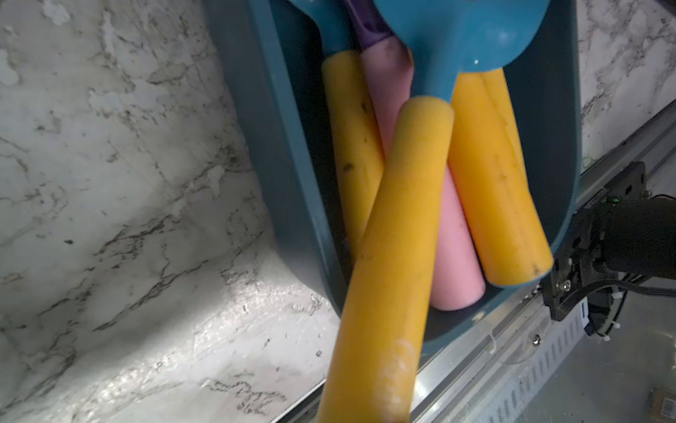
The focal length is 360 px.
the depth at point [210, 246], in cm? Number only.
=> 14.7
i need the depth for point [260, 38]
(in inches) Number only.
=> 3.6
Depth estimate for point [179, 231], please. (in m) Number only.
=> 0.140
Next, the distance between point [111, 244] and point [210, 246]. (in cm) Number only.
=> 3.6
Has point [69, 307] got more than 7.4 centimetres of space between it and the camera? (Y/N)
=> Y
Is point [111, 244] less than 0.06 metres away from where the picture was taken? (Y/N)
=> N
